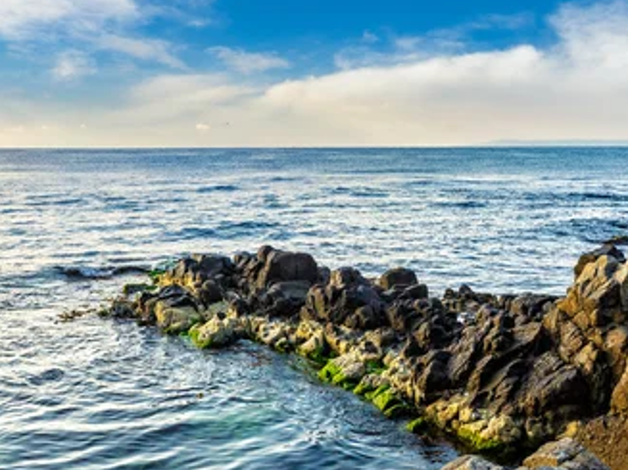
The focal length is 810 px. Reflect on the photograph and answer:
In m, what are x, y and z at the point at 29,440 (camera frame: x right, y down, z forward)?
(-9.11, 6.58, 25.09)

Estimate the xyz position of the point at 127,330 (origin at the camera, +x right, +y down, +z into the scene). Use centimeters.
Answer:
(-945, 487, 4041)

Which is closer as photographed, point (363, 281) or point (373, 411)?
point (373, 411)

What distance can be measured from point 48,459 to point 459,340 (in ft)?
50.3

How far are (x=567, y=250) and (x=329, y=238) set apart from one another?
21054 millimetres

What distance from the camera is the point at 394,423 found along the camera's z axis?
27.9 metres

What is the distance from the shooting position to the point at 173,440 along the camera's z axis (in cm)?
2565

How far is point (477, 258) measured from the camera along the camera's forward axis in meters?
63.4

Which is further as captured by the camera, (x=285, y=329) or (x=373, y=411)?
(x=285, y=329)

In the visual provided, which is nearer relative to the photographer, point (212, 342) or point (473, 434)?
point (473, 434)

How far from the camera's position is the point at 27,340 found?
3791cm

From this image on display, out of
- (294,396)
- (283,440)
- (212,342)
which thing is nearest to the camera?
(283,440)

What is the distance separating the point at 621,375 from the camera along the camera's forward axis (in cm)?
2551

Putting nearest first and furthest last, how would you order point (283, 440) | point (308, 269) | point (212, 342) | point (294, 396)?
point (283, 440), point (294, 396), point (212, 342), point (308, 269)

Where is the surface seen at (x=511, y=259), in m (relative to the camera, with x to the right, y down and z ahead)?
(14.86, 1.99, 62.94)

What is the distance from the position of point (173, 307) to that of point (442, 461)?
20840 mm

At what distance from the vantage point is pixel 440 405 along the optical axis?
27.9 meters

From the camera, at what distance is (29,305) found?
4584 cm

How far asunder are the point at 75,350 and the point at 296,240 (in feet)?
134

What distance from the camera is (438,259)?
62.8 meters

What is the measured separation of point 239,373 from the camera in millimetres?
33487

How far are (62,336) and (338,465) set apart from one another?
2000 centimetres

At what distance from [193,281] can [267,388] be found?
16.6 metres
